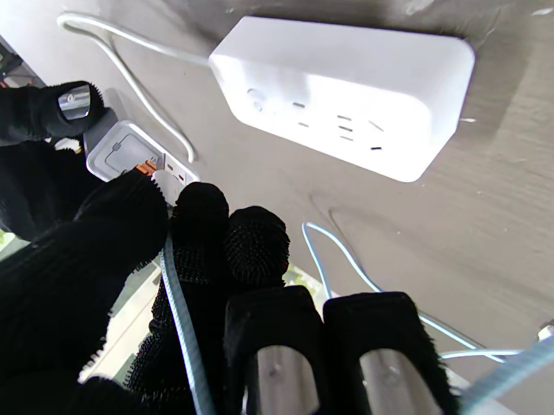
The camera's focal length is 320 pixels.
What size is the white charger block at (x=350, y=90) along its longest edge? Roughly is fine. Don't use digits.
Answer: Eleven centimetres
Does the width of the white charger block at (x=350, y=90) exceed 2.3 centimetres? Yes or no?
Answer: Yes
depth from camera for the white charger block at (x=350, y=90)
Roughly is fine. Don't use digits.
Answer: Eleven centimetres
